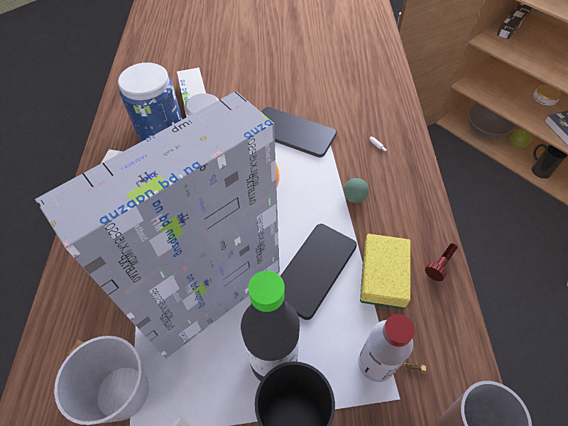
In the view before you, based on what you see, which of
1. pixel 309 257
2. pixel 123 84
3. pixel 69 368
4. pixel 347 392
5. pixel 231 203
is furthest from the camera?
pixel 123 84

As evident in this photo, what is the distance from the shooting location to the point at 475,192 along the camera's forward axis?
157.0 centimetres

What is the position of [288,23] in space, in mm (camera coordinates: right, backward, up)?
(11, -960, 436)

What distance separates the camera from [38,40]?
213.3 cm

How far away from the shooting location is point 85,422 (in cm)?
42.7

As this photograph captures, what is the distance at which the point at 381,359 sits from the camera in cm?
44.9

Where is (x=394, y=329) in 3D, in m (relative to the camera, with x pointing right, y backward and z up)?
(0.112, -0.423, -0.118)

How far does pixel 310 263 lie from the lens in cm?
60.6

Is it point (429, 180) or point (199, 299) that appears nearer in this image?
point (199, 299)

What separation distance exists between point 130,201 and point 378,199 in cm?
45.3

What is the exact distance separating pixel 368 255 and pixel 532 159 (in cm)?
139.9

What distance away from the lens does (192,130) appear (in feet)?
1.176

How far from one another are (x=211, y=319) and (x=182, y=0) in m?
0.822

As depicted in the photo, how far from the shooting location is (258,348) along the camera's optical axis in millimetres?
404

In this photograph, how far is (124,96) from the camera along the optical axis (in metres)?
0.671

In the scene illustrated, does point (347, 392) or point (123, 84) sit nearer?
point (347, 392)

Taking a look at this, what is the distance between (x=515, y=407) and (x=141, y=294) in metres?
0.387

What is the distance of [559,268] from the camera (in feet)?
4.570

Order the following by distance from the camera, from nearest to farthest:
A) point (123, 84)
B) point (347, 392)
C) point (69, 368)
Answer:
point (69, 368) < point (347, 392) < point (123, 84)

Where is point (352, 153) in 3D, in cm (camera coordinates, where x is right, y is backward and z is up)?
(12.1, -73.7, 10.6)

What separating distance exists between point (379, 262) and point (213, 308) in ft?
0.768

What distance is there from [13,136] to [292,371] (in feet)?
5.921

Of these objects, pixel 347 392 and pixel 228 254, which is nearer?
pixel 228 254
